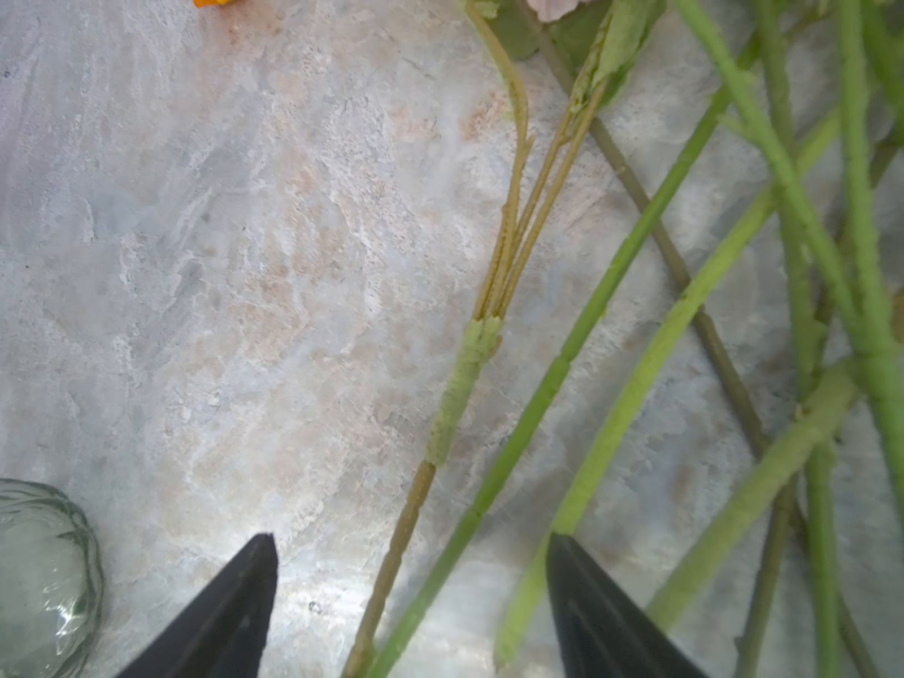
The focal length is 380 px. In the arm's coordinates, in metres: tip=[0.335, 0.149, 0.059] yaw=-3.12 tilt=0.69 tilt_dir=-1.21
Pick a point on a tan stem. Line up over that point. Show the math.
Tan stem: at (398, 546)
Where the gripper would land: (453, 509)
Offset right in the image ≈ -0.021 m
Offset up in the image ≈ -0.013 m
Image right, in the arm's axes = (cos(yaw), sin(yaw)) = (cos(-3.12), sin(-3.12)) = (-1.000, -0.022)
Image up, in the arm's axes = (-sin(yaw), cos(yaw)) = (0.022, -1.000)
Move = offset right × image right + offset up × image up = -0.021 × (-1.000, -0.022) + (-0.013) × (0.022, -1.000) = (0.021, 0.013) m
Goal = tip + move = (0.335, 0.149) + (0.021, 0.013) = (0.356, 0.162) m
Length of the move = √(0.021² + 0.013²) = 0.025 m
Lined up already (within 0.02 m)? 0.025 ≥ 0.02, so no
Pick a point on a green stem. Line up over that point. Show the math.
Green stem: at (490, 487)
Where the gripper would land: (453, 509)
Offset right in the image ≈ 0.014 m
Offset up in the image ≈ 0.009 m
Image right, in the arm's axes = (cos(yaw), sin(yaw)) = (cos(-3.12), sin(-3.12)) = (-1.000, -0.022)
Image up, in the arm's axes = (-sin(yaw), cos(yaw)) = (0.022, -1.000)
Move = offset right × image right + offset up × image up = 0.014 × (-1.000, -0.022) + 0.009 × (0.022, -1.000) = (-0.014, -0.009) m
Goal = tip + move = (0.335, 0.149) + (-0.014, -0.009) = (0.321, 0.140) m
Length of the move = √((-0.014)² + (-0.009)²) = 0.017 m
Lined up already (within 0.02 m)? 0.017 < 0.02, so yes
